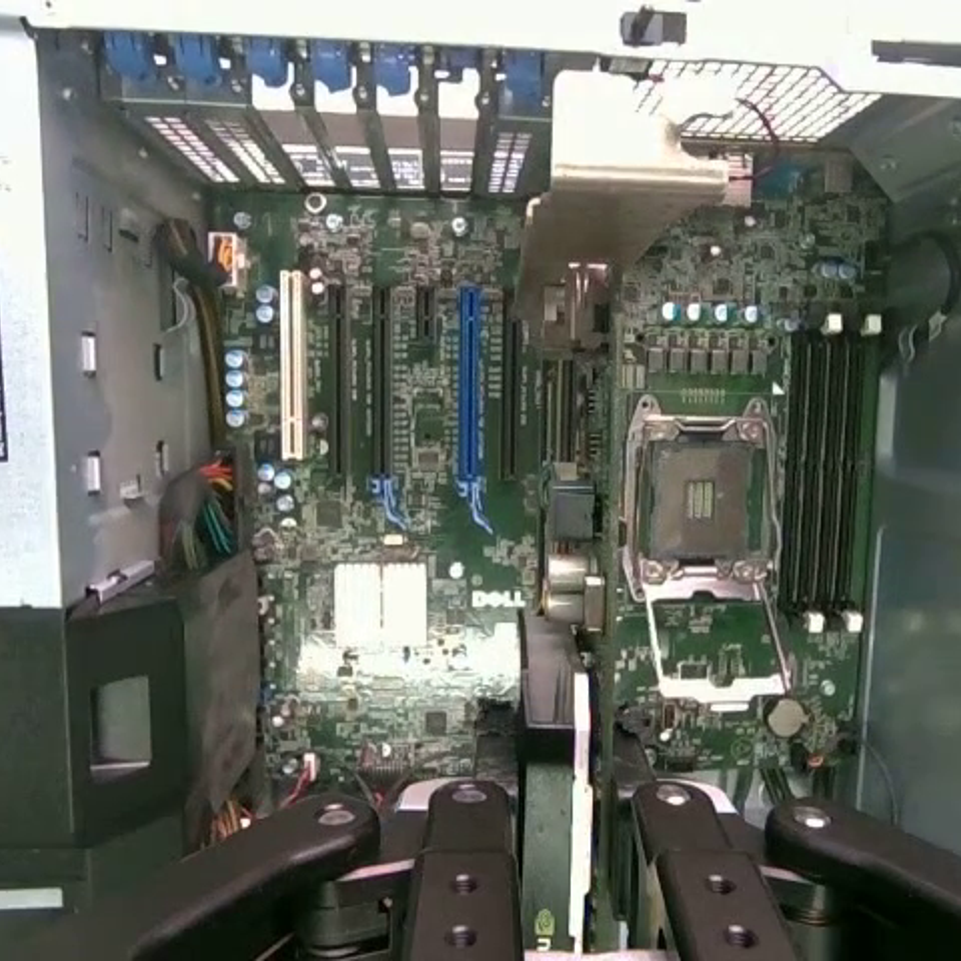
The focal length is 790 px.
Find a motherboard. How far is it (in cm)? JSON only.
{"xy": [411, 603], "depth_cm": 38.4}
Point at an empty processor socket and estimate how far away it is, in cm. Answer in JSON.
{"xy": [691, 491], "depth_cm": 39.3}
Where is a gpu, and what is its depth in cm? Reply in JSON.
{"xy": [559, 769], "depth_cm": 12.4}
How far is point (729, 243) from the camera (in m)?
0.383
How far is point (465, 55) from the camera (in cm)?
25.1
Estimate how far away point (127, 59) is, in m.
0.242
